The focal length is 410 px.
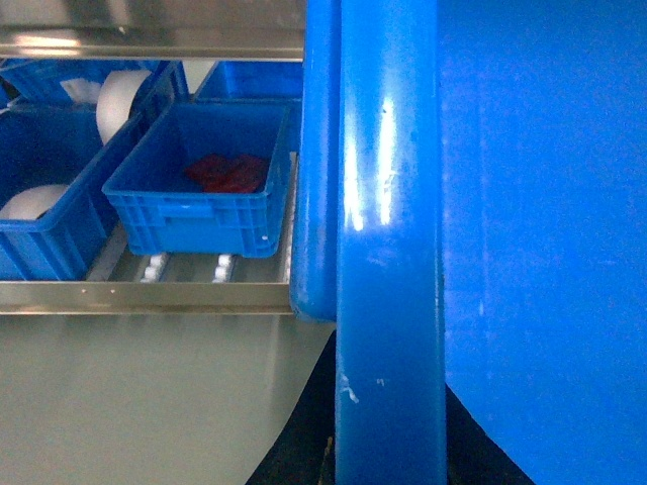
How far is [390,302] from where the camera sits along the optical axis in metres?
0.07

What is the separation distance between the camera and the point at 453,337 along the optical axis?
0.21m

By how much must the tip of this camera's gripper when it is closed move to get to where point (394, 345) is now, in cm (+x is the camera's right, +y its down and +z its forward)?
(0.1, -0.8, -3.8)

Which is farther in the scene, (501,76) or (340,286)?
(501,76)

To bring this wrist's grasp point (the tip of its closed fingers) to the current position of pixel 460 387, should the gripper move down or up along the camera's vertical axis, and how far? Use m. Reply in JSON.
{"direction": "down", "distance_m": 0.045}

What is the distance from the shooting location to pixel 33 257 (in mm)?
751

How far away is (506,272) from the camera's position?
0.22 metres

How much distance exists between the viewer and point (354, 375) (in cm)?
6.2

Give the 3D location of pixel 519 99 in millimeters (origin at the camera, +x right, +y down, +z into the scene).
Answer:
(105, -86, 229)

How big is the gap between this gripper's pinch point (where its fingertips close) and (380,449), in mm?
36

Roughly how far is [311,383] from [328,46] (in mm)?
68

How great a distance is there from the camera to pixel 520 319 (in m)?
0.21

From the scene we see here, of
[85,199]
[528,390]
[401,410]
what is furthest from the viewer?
[85,199]

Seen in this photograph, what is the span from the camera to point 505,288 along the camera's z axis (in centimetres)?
21.7

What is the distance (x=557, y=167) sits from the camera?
0.748 ft

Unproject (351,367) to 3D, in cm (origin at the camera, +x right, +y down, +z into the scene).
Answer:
(0.3, 1.8, 6.2)

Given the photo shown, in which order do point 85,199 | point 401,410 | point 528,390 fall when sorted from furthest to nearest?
point 85,199 → point 528,390 → point 401,410

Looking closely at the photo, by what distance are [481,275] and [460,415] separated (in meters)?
0.16

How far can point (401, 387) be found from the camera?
6.2 cm

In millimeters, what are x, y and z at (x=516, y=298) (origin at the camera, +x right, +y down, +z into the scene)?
(97, 25, 216)

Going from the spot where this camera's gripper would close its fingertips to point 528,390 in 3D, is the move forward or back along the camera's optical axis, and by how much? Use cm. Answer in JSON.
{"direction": "forward", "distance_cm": 10.8}

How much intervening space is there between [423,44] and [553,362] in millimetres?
194

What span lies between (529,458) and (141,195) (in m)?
0.76

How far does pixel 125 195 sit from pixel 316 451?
2.677 feet

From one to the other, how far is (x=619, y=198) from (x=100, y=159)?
2.911 ft

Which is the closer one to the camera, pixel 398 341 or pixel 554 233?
pixel 398 341

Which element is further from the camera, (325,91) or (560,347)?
(560,347)
